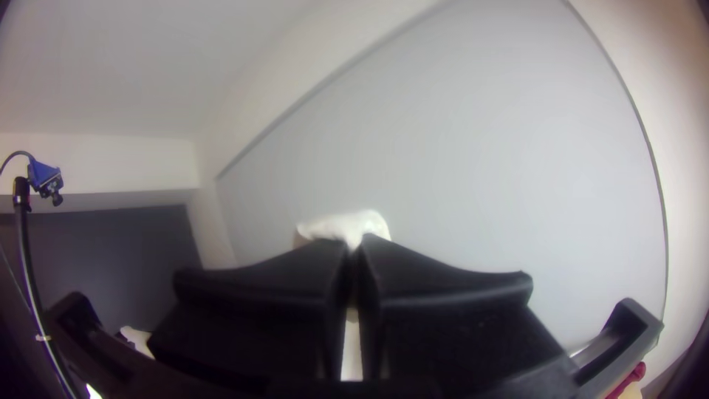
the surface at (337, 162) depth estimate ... 88cm
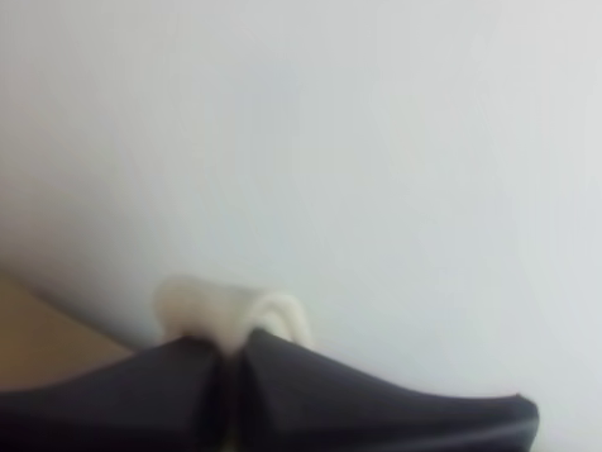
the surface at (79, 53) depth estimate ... 69cm
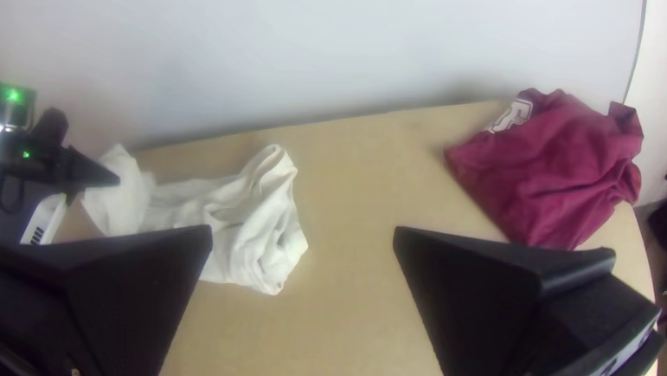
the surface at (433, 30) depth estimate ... 46cm
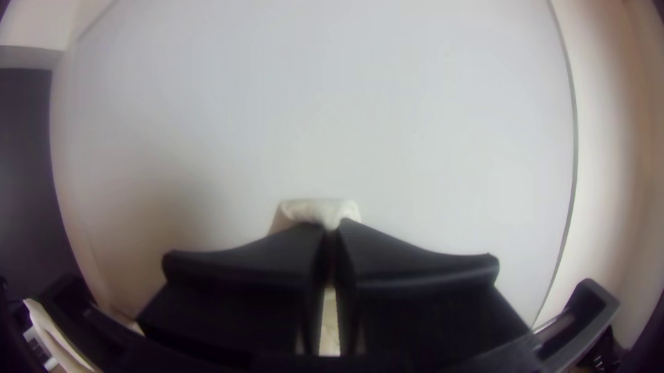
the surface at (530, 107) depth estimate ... 38cm
